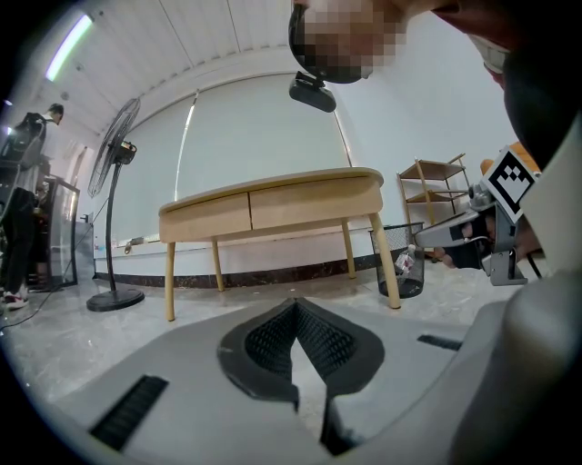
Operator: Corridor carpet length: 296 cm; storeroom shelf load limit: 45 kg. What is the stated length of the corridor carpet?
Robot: 296 cm
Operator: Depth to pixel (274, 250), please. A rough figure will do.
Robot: 91 cm
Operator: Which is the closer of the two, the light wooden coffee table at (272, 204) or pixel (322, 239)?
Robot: the light wooden coffee table at (272, 204)
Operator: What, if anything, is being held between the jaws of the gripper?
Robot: The gripper is not holding anything.
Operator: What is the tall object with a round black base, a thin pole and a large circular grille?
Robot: A standing fan
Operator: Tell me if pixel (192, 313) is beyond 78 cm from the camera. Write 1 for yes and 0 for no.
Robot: 0
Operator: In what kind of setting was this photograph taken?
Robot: An indoor room
